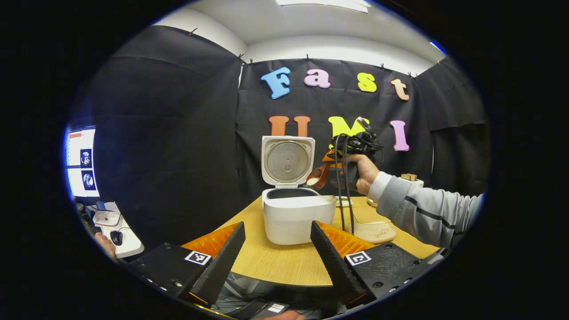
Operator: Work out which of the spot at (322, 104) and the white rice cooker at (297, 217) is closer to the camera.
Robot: The closer one is the white rice cooker at (297, 217).
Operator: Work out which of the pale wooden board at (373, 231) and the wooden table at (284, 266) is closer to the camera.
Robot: The closer one is the wooden table.
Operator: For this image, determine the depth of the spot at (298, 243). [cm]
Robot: Its depth is about 36.6 cm.
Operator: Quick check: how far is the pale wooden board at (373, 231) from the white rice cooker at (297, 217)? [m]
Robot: About 0.272 m.
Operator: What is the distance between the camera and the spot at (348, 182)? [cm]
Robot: The spot at (348, 182) sits about 32.4 cm away.
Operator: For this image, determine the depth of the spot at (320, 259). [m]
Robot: Depth: 0.290 m.
